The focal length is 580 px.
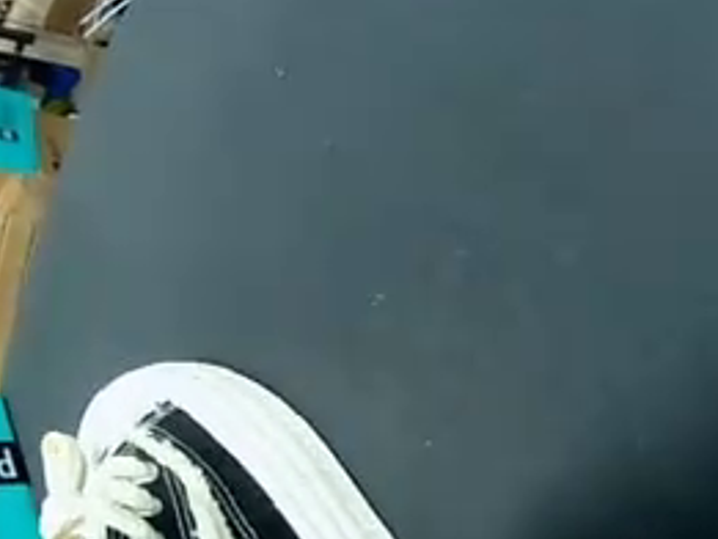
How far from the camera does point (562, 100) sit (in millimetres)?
167

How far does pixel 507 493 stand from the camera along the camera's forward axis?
15.6 cm

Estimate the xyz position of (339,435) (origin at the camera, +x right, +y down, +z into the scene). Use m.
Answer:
(-0.007, 0.060, 0.203)

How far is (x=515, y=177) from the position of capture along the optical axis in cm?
17.4

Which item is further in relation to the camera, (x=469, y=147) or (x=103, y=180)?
(x=103, y=180)

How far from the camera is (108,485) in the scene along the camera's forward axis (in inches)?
6.64

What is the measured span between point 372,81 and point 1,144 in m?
1.267

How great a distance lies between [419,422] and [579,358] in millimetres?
58

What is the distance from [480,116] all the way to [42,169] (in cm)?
127.9

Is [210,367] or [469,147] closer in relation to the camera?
[469,147]

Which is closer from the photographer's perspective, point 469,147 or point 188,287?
point 469,147

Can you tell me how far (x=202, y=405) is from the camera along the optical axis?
20.9cm

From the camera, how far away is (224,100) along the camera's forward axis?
294 mm

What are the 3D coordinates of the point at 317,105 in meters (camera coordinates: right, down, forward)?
(-0.016, -0.071, 0.242)

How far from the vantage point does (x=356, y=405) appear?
0.659ft

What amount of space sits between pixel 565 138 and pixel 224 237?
16.6 cm

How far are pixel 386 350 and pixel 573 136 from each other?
9.4 centimetres

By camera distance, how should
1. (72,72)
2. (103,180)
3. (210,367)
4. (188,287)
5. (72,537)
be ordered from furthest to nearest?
(72,72), (103,180), (188,287), (210,367), (72,537)

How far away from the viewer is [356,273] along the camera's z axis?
0.211 m

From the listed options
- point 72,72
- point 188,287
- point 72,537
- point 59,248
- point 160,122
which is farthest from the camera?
point 72,72

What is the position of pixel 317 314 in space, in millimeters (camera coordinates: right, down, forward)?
(-16, 17, 220)

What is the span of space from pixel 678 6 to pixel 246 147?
19.7 centimetres

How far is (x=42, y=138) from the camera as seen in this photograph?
4.267ft
